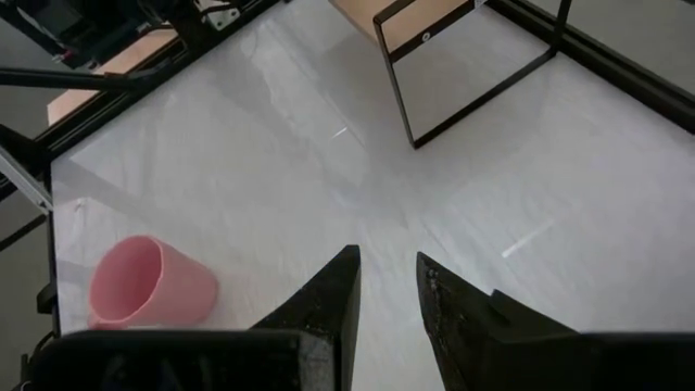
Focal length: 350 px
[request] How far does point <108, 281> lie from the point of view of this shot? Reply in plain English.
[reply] About 36.0 centimetres from the camera.
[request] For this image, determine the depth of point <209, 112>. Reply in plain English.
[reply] Roughly 56.0 centimetres.
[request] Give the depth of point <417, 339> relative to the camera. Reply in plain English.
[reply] Roughly 32.8 centimetres.
